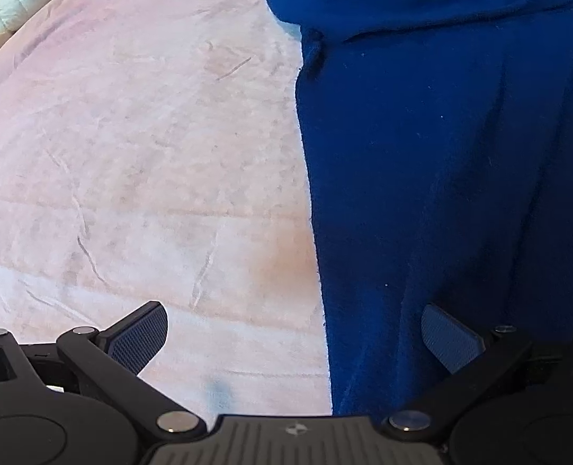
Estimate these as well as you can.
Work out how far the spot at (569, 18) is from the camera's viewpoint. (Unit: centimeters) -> Roughly 24.3 centimeters.
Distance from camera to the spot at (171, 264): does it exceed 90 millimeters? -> yes
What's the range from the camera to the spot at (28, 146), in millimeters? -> Roughly 318 millimeters.
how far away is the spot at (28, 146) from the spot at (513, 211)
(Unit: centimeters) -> I'd say 39.6 centimeters.
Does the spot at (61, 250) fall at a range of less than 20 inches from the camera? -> yes
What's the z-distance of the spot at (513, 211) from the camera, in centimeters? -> Estimated at 17.1 centimeters.
